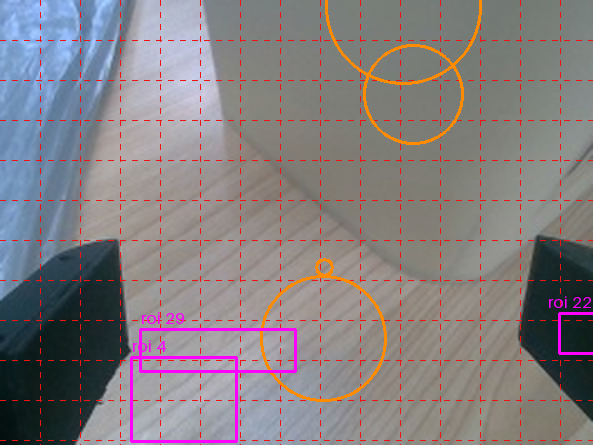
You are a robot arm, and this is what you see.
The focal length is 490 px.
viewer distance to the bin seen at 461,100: 113 millimeters
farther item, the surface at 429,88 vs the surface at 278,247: The surface at 278,247
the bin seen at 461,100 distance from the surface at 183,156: 120 millimeters
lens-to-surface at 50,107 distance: 197 millimeters
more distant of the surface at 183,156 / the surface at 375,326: The surface at 183,156
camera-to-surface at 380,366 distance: 147 millimeters
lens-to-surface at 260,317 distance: 155 millimeters
